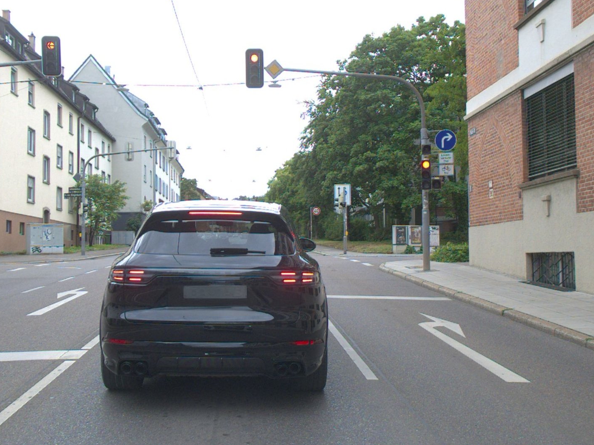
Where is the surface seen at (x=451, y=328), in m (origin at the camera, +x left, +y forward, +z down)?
(-2.22, 9.91, 1.46)

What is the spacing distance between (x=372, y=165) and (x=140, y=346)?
3805 cm

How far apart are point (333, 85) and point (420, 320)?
36698 mm

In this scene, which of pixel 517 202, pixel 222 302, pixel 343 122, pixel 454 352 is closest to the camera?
pixel 222 302

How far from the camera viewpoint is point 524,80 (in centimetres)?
1610

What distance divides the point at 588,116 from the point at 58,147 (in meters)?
41.2

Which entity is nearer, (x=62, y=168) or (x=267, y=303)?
(x=267, y=303)

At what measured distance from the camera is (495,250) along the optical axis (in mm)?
18304

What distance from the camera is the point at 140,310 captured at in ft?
17.1

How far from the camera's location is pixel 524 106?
16418mm

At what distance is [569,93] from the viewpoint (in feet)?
47.8

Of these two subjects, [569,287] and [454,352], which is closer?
[454,352]

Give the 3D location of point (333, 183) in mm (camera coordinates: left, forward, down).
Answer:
(-2357, 44067, -2415)

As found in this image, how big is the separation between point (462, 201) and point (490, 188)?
28477mm

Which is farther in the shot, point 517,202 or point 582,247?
point 517,202

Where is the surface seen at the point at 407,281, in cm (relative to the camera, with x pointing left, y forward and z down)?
(-289, 1783, 147)

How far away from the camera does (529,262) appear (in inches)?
635

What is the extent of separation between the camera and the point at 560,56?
1429 cm

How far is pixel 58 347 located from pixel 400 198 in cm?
3480

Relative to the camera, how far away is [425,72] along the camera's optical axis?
146 feet

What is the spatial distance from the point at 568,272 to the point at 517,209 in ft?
8.24

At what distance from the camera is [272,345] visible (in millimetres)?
5323

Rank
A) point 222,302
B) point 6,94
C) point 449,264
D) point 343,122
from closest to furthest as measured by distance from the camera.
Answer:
point 222,302 < point 449,264 < point 6,94 < point 343,122
